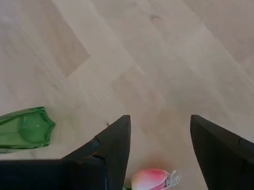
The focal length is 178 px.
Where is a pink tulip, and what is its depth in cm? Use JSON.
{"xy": [151, 178], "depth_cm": 19.8}
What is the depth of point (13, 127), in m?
0.24
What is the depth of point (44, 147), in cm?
26.2
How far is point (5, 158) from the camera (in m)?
0.28
